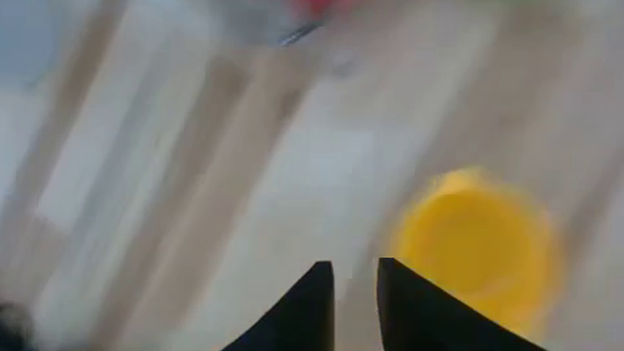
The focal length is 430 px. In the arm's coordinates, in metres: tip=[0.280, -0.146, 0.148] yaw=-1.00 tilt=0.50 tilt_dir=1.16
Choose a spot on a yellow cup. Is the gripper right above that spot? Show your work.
Yellow cup: at (474, 253)
Where the gripper would land: (405, 250)
Gap right in the image: about 0.039 m
Gap up in the image: about -0.002 m
Image right, in the arm's axes = (cos(yaw), sin(yaw)) = (cos(-1.00), sin(-1.00)) = (0.540, -0.841)
Image up, in the arm's axes = (-sin(yaw), cos(yaw)) = (0.841, 0.540)
Move = gap right * image right + gap up * image up = 0.039 * (0.540, -0.841) + (-0.002) * (0.841, 0.540) = (0.019, -0.034) m
Target = tip + move = (0.280, -0.146) + (0.019, -0.034) = (0.299, -0.180) m
Distance to move = sqrt(0.019^2 + (-0.034)^2) = 0.039 m
Lined up (within 0.02 m)? 0.039 >= 0.02, so no
